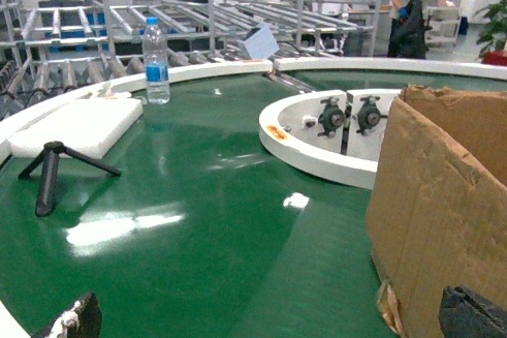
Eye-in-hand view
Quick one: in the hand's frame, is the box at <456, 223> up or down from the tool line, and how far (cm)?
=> 7.6 cm down
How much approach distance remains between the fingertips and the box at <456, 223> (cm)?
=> 15.6 cm
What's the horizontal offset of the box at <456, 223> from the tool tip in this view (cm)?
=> 13.7 cm right
